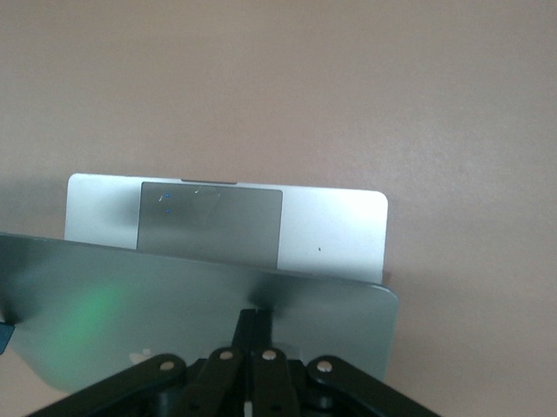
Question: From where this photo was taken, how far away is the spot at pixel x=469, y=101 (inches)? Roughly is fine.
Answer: 10

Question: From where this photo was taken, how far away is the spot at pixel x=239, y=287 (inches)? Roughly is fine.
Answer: 7

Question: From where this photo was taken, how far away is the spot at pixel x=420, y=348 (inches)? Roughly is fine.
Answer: 10

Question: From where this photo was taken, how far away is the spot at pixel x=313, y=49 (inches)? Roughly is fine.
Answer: 11

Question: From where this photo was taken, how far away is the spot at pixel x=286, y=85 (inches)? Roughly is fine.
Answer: 12

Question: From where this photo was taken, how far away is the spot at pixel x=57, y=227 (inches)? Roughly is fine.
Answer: 13

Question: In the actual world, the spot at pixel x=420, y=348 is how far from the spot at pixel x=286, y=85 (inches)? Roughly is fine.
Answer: 10

